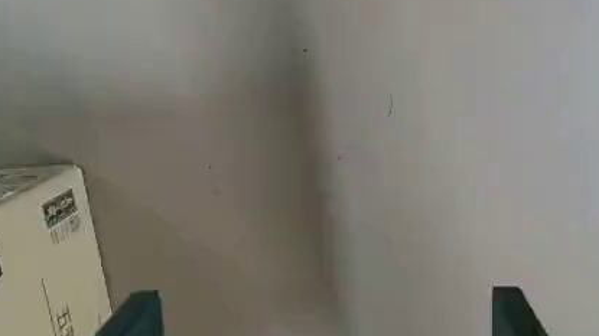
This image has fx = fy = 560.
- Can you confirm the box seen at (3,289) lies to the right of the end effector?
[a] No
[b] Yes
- a
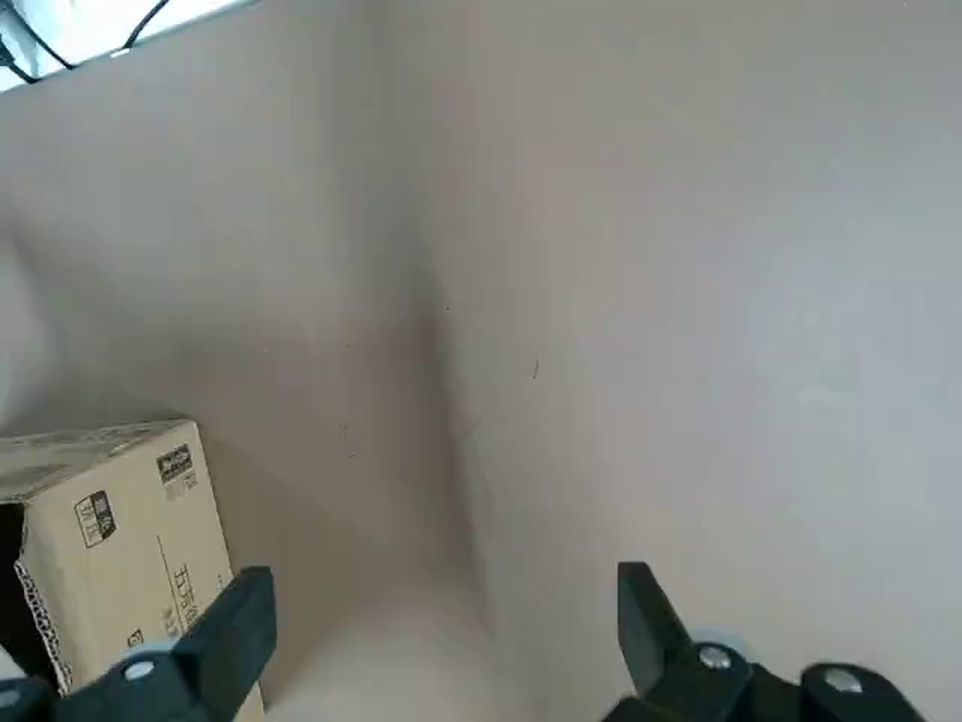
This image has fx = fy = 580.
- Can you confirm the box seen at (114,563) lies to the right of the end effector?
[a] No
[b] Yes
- a
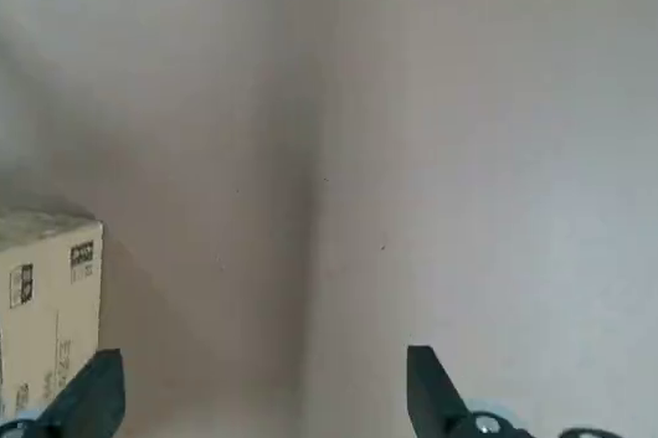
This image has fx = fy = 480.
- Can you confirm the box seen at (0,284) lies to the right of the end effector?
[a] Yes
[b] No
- b
